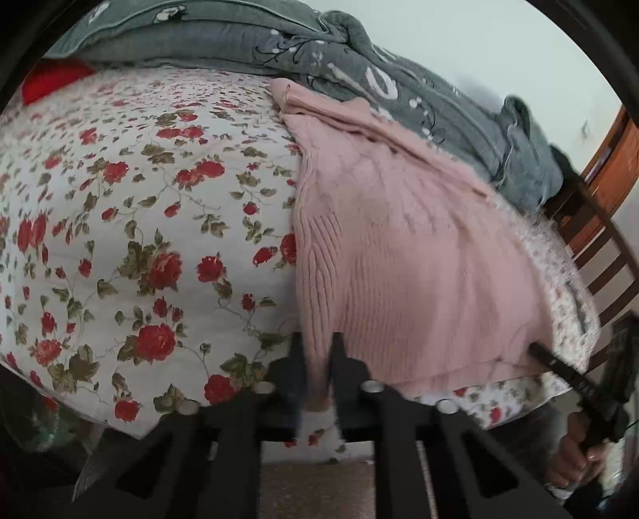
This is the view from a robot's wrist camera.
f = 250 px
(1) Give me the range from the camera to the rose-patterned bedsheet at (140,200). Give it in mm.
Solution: 113 mm from the camera.
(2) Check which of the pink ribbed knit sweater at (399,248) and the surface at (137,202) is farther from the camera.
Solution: I'd go with the pink ribbed knit sweater at (399,248).
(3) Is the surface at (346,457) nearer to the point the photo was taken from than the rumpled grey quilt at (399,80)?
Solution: yep
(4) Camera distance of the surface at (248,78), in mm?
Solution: It's about 367 mm away.
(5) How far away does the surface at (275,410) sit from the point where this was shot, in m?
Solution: Somewhere near 0.072 m.
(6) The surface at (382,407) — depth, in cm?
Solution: About 6.9 cm from the camera.
